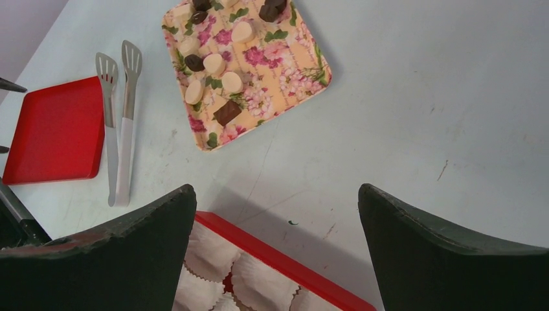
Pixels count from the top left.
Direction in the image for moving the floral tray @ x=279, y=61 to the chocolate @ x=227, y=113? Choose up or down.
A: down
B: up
A
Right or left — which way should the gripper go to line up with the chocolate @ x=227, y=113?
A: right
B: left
B
